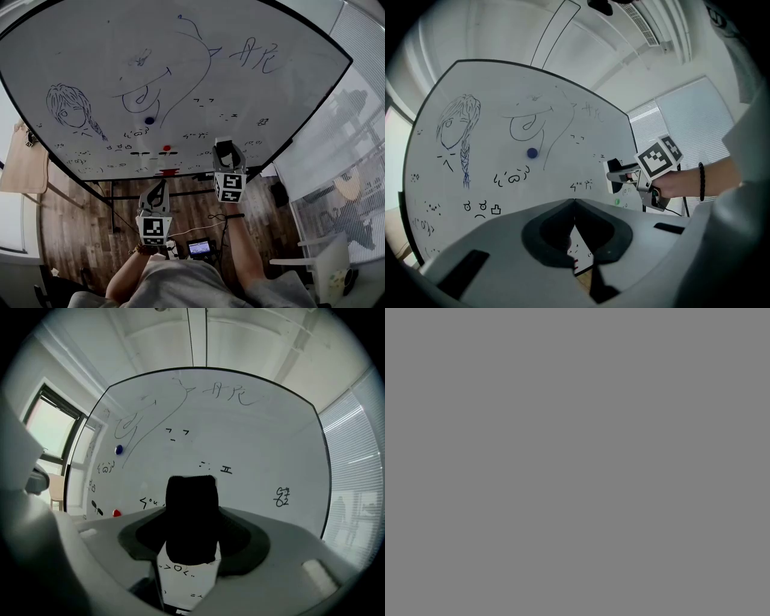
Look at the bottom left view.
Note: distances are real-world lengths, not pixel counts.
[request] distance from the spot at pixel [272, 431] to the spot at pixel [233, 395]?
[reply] 15.1 cm.
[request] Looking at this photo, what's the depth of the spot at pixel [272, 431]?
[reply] 18.4 cm.
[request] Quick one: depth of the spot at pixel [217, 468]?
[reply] 18.1 cm.
